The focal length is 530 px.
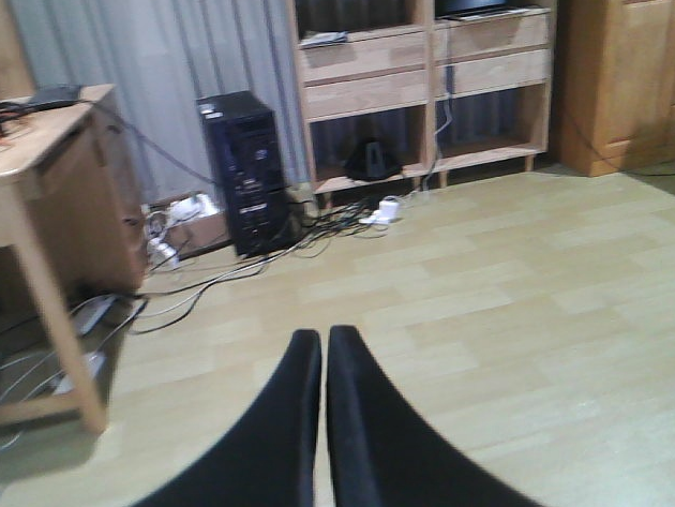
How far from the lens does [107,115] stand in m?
1.956

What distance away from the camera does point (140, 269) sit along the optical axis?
2130 millimetres

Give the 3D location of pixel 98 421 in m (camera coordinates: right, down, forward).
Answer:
(-0.631, 0.443, 1.414)

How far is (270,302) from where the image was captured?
74.58 inches

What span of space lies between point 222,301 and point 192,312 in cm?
11.1

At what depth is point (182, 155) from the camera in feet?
8.706

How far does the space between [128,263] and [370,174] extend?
114.2cm

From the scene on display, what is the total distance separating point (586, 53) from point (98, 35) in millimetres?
2203

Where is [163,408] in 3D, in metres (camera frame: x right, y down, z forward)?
(-0.480, 0.428, 1.478)

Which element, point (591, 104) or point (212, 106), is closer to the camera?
point (212, 106)

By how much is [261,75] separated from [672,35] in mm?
1853

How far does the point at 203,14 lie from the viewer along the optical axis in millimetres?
2414

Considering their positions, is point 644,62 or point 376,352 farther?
point 644,62

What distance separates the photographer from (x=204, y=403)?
1.478 meters

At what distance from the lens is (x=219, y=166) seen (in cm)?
201.0

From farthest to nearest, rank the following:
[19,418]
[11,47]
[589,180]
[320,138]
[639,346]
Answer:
[320,138], [589,180], [11,47], [639,346], [19,418]

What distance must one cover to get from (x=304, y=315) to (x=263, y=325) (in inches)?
5.63

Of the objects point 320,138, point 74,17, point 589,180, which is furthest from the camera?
point 320,138

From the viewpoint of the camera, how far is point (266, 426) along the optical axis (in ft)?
0.260

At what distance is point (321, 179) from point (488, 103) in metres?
1.024

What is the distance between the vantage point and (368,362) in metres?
0.098

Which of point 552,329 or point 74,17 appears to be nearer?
point 552,329

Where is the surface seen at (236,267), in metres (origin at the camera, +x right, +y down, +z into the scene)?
(-0.413, 0.057, 2.158)
